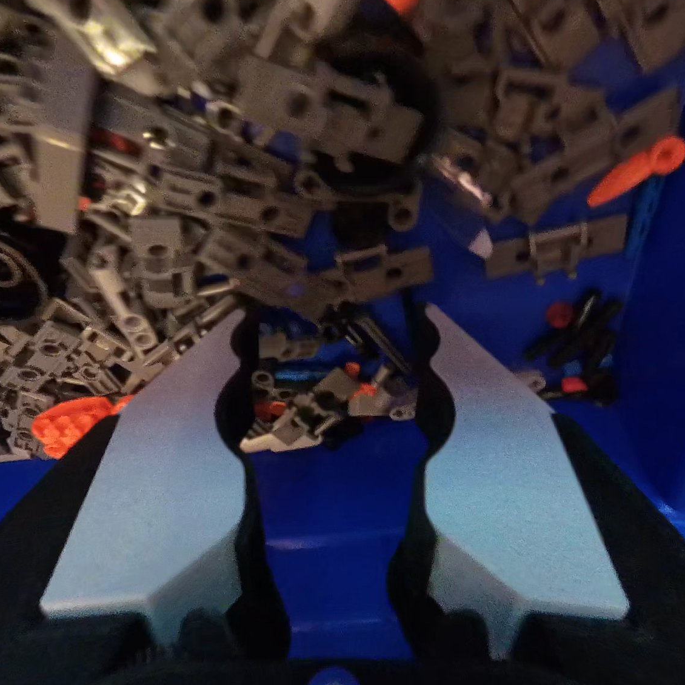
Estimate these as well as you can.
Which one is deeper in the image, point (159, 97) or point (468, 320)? point (468, 320)
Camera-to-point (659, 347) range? about 142 mm
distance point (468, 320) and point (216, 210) about 87 mm
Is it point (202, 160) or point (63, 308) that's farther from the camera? point (63, 308)
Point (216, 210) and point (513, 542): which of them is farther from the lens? point (216, 210)
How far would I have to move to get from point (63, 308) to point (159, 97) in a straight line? about 68 mm
